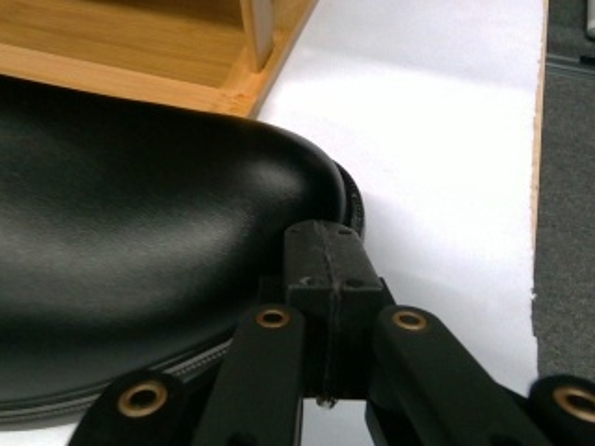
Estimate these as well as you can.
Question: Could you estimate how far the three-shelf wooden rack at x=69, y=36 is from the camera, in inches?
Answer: It's roughly 8.6 in from the lens.

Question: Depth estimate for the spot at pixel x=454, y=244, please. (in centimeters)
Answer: 16.1 cm from the camera.

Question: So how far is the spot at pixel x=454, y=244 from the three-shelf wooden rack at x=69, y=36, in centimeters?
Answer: Around 22.9 cm, point to point.

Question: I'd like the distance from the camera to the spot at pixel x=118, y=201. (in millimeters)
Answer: The depth is 107 mm.

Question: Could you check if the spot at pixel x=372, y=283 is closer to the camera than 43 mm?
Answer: No

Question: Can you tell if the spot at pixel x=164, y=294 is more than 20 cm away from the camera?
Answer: No

